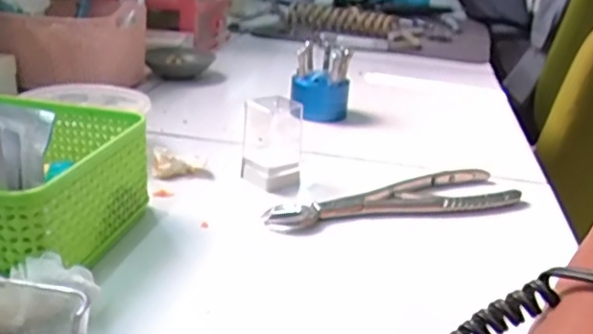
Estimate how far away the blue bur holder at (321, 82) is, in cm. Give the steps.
Opposite edges: (321, 39), (321, 122)
Real size across the view ≈ 8.3 cm
Size in pixels = 122 - 39 = 83 px
Focal length ≈ 600 px
Distance = focal length · real size / size in pixels = 600 · 8.3 / 83 = 60.0 cm
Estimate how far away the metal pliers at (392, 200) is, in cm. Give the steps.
Opposite edges: (262, 218), (520, 191)
Real size across the view ≈ 18.5 cm
Size in pixels = √((520 - 262)² + (218 - 191)²) = 259 px
Distance = focal length · real size / size in pixels = 600 · 18.5 / 259 = 42.9 cm
